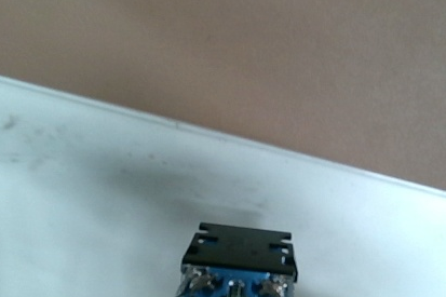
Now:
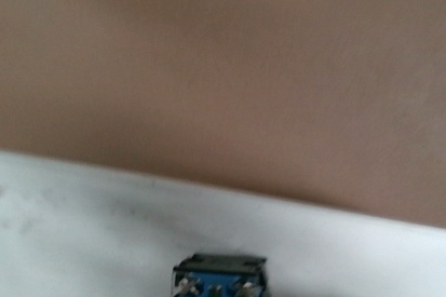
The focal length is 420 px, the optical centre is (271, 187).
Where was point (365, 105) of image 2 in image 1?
[389, 75]
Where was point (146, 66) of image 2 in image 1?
[165, 14]
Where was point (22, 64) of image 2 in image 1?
[34, 0]
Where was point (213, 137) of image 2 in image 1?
[229, 95]
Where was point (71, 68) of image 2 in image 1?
[87, 9]
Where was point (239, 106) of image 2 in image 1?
[259, 65]
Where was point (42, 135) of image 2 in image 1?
[51, 77]
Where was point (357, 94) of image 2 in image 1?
[383, 63]
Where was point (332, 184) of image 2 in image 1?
[347, 154]
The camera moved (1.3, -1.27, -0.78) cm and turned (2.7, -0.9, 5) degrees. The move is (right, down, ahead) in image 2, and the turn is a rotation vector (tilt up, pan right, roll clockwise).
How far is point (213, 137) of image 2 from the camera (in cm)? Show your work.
Match in image 1: (229, 95)
Lens distortion: small
With the camera's turn undone = (229, 95) rotated by (-2.7, 0.9, -5) degrees = (229, 119)
Disparity in y = 119 - 137 = -18 px
Pixels from centre = 119 - 187 = -68 px
Depth = (focal length * move down - pixels from centre * move ahead) / disparity = (420 * (-1.27) - (-68) * (-0.78)) / (-18) = (-533.4 - 53.04) / (-18) = -586.44 / (-18) = 32.6 cm
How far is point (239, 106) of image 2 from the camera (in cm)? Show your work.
Match in image 1: (259, 65)
Lens distortion: small
With the camera's turn undone = (259, 65) rotated by (-2.7, 0.9, -5) degrees = (256, 87)
Disparity in y = 87 - 106 = -19 px
Pixels from centre = 87 - 187 = -100 px
Depth = (focal length * move down - pixels from centre * move ahead) / disparity = (420 * (-1.27) - (-100) * (-0.78)) / (-19) = (-533.4 - 78) / (-19) = -611.4 / (-19) = 32.2 cm
